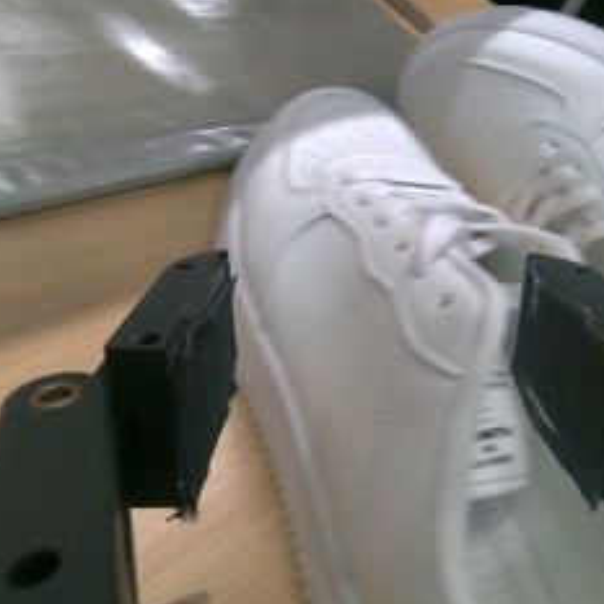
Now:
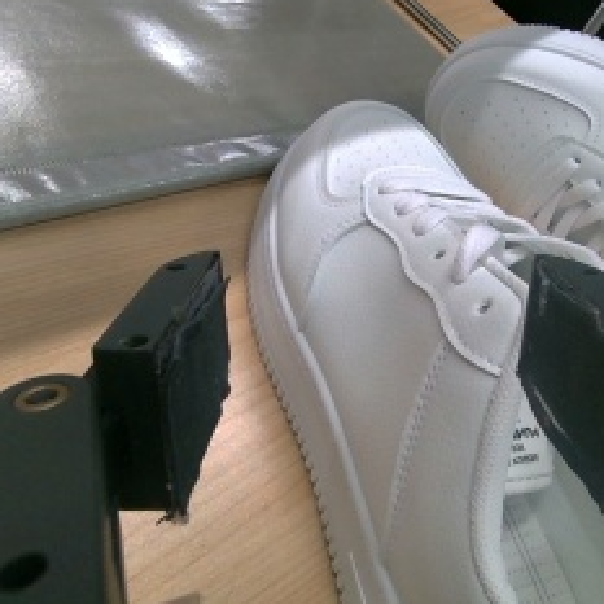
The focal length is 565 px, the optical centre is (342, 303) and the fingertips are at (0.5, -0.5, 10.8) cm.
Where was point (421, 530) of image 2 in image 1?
[382, 541]
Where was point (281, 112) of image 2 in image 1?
[250, 103]
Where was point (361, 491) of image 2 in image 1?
[324, 499]
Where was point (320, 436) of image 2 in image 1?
[283, 441]
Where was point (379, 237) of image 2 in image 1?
[341, 230]
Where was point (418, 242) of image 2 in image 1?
[379, 234]
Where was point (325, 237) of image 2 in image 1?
[287, 231]
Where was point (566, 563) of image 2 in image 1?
[545, 567]
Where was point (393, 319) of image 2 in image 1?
[353, 317]
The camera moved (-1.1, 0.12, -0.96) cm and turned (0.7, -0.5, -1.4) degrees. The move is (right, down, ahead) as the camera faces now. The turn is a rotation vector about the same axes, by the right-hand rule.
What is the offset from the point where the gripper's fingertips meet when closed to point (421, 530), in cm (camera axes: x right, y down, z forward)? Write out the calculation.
Same point in image 1: (382, 541)
Lens distortion: small
With the camera's turn undone = (382, 541) rotated by (-0.7, 0.5, 1.4) degrees = (381, 550)
Shift in x = 381 - 421 = -40 px
Pixels from centre = 381 - 342 = 39 px
Depth = (focal length * move right - pixels from centre * move ahead) / shift = (565 * (-1.1) - 39 * (-0.96)) / (-40) = (-621.5 - (-37.44)) / (-40) = -584.06 / (-40) = 14.6 cm
Right of the camera = (x - centre x) * depth / focal length = (421 - 342) * 14.6 / 565 = 2.0 cm
Down from the camera = (y - centre y) * depth / focal length = (530 - 303) * 14.6 / 565 = 5.9 cm
Offset = (right, down, depth) - fingertips = (2.0, 5.9, 14.6) - (0.5, -0.5, 10.8) = (1.5, 6.4, 3.8) cm
If I closed now, would that point be between the fingertips? no
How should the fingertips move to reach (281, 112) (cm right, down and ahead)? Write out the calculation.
Same point in image 1: (250, 103)
Lens distortion: small
With the camera's turn undone = (250, 103) rotated by (-0.7, 0.5, 1.4) degrees = (260, 109)
Shift in x = 260 - 281 = -21 px
Pixels from centre = 260 - 342 = -82 px
Depth = (focal length * move right - pixels from centre * move ahead) / shift = (565 * (-1.1) - (-82) * (-0.96)) / (-21) = (-621.5 - 78.72) / (-21) = -700.22 / (-21) = 33.3 cm
Right of the camera = (x - centre x) * depth / focal length = (281 - 342) * 33.3 / 565 = -3.6 cm
Down from the camera = (y - centre y) * depth / focal length = (112 - 303) * 33.3 / 565 = -11.3 cm
Offset = (right, down, depth) - fingertips = (-3.6, -11.3, 33.3) - (0.5, -0.5, 10.8) = (-4.1, -10.8, 22.5) cm
If I closed now, would that point be between the fingertips? no
